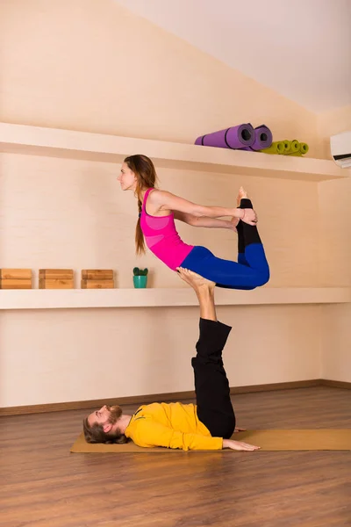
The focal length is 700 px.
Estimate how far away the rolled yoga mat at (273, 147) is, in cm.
581.6
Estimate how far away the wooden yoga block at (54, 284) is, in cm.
492.6
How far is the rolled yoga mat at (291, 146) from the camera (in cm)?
586.5
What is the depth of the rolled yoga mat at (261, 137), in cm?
557.4
